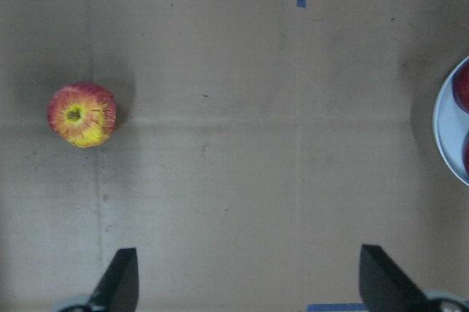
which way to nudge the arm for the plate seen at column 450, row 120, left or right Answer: Right.
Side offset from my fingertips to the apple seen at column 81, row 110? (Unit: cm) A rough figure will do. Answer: Left 16 centimeters.
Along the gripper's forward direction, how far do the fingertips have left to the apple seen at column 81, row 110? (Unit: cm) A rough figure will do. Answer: About 22 centimeters.
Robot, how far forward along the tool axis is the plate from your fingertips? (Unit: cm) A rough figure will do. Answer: About 28 centimeters.
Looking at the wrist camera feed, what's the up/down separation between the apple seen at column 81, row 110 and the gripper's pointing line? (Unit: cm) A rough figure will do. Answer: Up 5 centimeters.
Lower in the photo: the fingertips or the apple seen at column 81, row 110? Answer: The fingertips.
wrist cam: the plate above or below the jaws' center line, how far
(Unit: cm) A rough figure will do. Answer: Up 4 centimeters.
